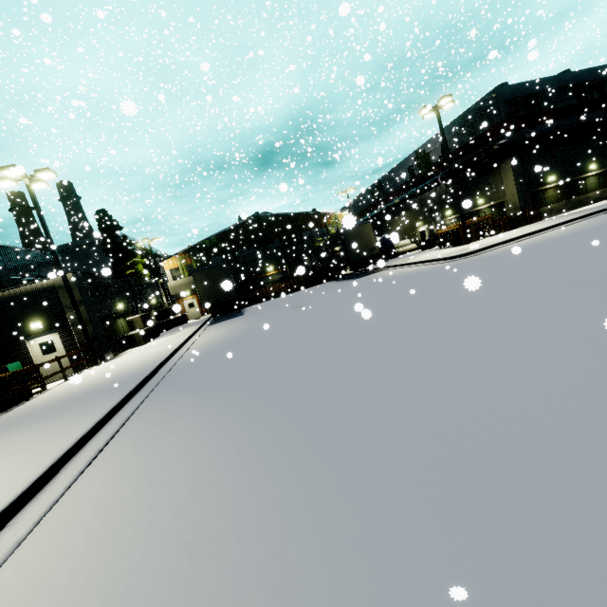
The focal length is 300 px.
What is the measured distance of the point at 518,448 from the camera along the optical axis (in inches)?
102

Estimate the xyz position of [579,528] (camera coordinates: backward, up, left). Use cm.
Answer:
(-183, -136, -167)

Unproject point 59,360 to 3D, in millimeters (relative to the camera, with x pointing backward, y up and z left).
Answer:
(-13461, -2545, 10832)

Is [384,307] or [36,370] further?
[36,370]

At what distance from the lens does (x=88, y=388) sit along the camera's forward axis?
10.0 meters

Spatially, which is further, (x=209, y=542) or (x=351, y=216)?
(x=351, y=216)

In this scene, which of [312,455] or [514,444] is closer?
[514,444]

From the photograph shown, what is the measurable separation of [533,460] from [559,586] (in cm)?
99

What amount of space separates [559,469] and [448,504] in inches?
34.4

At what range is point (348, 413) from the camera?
3990 millimetres

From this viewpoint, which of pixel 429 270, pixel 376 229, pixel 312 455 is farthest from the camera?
pixel 376 229

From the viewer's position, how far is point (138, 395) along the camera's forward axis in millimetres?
7949

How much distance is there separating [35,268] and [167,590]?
3298cm

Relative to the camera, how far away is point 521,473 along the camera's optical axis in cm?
233

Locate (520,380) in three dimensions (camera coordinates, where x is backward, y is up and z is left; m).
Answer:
(-3.54, -0.90, -2.53)

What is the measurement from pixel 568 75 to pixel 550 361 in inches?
1353

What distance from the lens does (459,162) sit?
29.3 m

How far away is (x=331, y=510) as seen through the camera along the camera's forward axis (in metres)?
2.51

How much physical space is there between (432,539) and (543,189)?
3234 centimetres

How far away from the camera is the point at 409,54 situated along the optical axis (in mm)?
15383

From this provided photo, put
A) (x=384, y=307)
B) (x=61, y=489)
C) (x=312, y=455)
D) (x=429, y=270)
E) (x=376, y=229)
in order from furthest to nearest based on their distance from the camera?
(x=376, y=229), (x=429, y=270), (x=384, y=307), (x=61, y=489), (x=312, y=455)

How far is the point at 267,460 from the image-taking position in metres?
3.48

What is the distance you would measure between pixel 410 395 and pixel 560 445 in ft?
5.34
